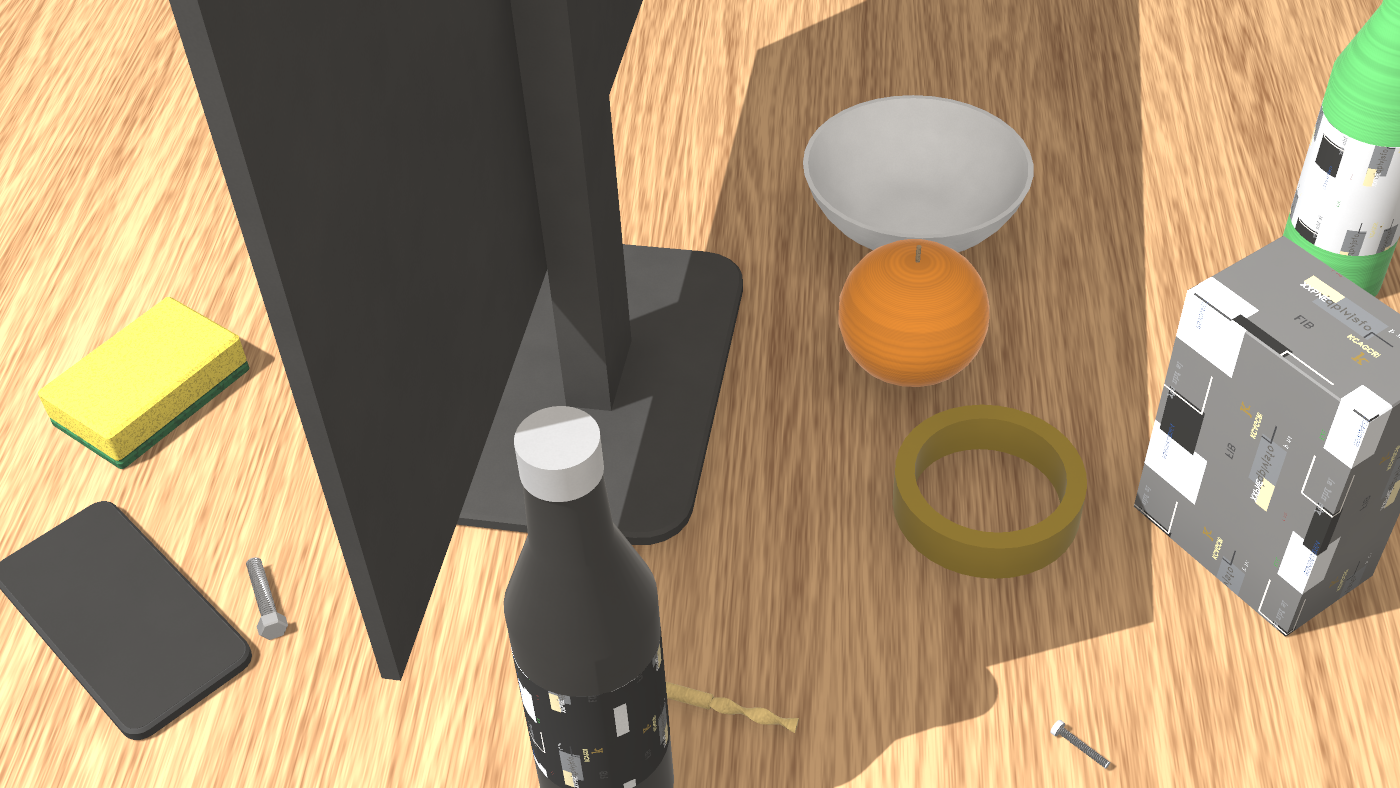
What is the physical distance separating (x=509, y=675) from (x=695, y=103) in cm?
46.1

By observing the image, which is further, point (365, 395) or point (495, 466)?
point (495, 466)

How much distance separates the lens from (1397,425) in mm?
680

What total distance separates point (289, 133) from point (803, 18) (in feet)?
2.348

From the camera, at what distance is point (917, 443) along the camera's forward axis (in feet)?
2.718

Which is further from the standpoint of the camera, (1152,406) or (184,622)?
(1152,406)

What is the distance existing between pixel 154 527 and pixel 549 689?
315 mm

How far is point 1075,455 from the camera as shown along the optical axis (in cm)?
81.9

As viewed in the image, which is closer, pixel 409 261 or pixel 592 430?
pixel 592 430

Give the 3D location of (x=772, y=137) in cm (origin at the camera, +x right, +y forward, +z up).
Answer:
(4.7, 105.0, 16.7)

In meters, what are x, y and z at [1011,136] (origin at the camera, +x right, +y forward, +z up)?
(0.188, 0.971, 0.155)

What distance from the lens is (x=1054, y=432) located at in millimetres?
831

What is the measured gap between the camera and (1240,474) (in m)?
0.742

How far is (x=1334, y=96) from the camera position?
845 millimetres

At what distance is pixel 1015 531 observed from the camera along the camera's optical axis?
30.97 inches

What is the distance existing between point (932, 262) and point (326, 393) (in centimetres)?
40.7

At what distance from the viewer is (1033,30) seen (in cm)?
112.3
